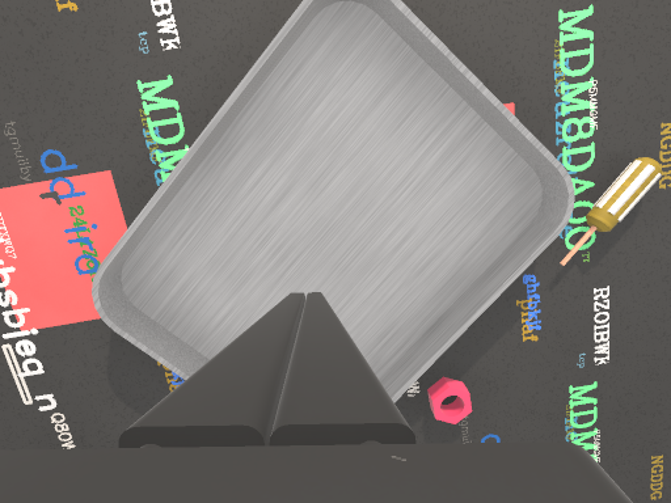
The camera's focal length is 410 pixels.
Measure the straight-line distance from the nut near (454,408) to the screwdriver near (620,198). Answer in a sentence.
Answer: It comes to 17 cm.
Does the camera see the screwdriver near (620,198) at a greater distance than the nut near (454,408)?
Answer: No.
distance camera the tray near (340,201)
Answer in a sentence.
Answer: The camera is 25 cm from the tray near (340,201).
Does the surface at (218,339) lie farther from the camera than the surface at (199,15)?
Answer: Yes.
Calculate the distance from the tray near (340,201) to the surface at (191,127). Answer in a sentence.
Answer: I'd say 10 cm.
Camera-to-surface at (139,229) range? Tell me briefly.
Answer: Maybe 23 cm.
